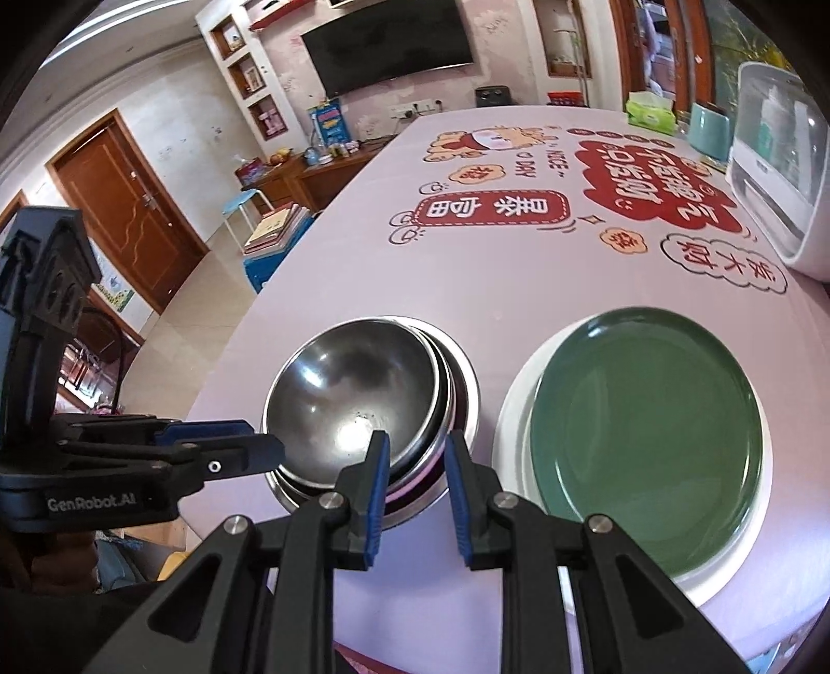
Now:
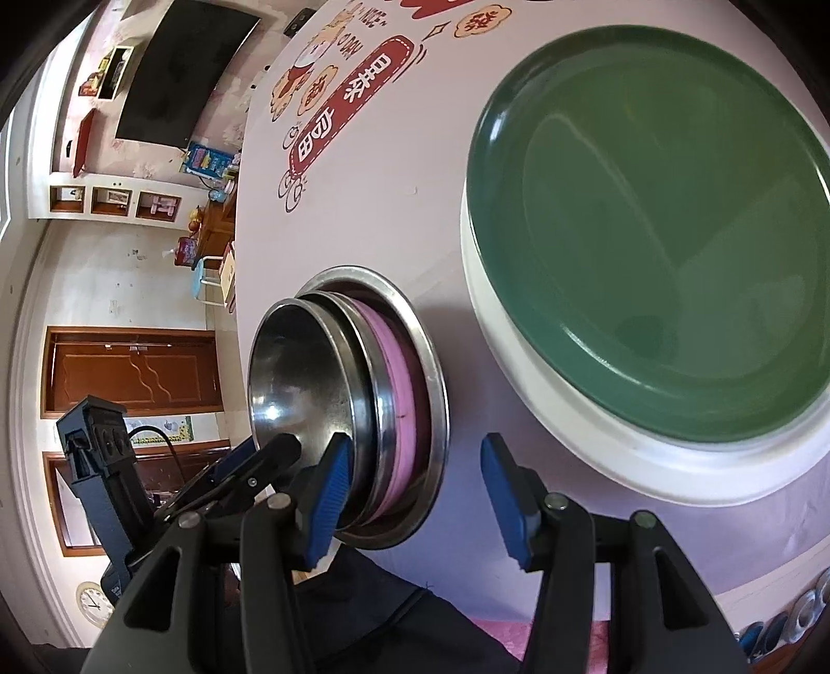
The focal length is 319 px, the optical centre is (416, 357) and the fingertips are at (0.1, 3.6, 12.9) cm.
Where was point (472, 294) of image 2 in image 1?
[503, 409]
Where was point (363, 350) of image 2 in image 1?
[447, 399]
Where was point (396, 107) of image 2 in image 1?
[529, 248]
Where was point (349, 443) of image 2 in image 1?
[388, 446]
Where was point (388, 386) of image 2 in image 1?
[443, 433]
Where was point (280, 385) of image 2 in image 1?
[340, 367]
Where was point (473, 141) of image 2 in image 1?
[578, 329]
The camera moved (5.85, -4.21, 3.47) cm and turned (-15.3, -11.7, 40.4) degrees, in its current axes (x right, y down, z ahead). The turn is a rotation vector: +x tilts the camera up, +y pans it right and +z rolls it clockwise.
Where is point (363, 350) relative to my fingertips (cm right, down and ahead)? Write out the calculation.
Match in image 1: (447, 399)
Lens distortion: small
Corrected for the turn = (447, 399) rotated by (15.3, 11.7, -40.4) degrees = (502, 265)
Disparity in x = 502 - 363 = 139 px
Pixels from centre = 502 - 416 = 86 px
Depth = (focal length × move right - pixels from centre × move ahead) / disparity = (319 × 5.85 - 86 × 3.47) / 139 = (1866.15 - 298.42) / 139 = 1567.73 / 139 = 11.3 cm
Right of the camera = (x - centre x) × depth / focal length = (363 - 416) × 11.3 / 319 = -1.9 cm
Down from the camera = (y - centre y) × depth / focal length = (350 - 357) × 11.3 / 319 = -0.2 cm
Offset = (right, down, depth) - fingertips = (-1.9, -0.2, 11.3) - (0.1, 3.6, 12.9) = (-2.0, -3.8, -1.6) cm
Is that point where the fingertips would close? no
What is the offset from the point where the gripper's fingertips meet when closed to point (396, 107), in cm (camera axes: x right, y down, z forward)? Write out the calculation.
Match in image 1: (529, 248)
Lens distortion: too large to triangulate
Estimated depth ≈ 20.5 cm
Right of the camera ≈ -1.7 cm
Down from the camera ≈ -21.0 cm
Offset = (right, down, depth) - fingertips = (-1.7, -21.0, 20.5) - (0.1, 3.6, 12.9) = (-1.8, -24.6, 7.6) cm
Is that point where the fingertips would close? no
